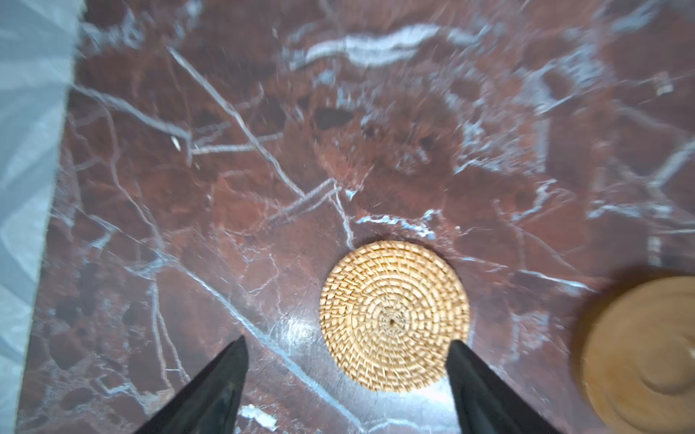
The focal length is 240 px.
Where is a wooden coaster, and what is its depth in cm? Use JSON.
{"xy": [619, 391], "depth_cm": 15.9}
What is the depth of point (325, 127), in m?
0.172
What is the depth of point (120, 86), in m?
0.187
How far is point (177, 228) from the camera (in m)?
0.193
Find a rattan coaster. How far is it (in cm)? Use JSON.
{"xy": [394, 312], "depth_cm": 17.5}
